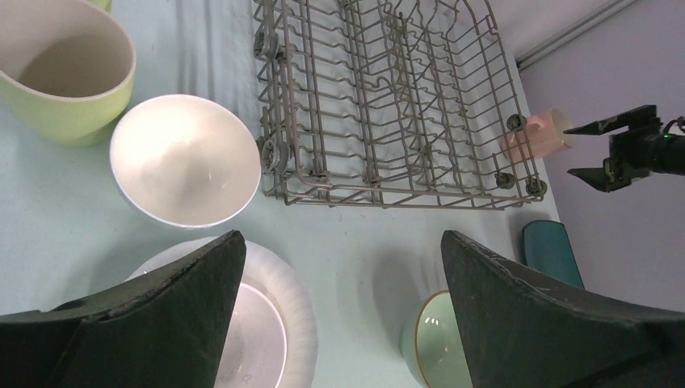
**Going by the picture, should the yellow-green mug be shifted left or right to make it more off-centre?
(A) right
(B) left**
B

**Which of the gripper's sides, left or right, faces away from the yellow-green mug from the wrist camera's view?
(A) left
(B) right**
B

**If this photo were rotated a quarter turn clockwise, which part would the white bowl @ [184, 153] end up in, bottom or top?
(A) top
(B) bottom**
A

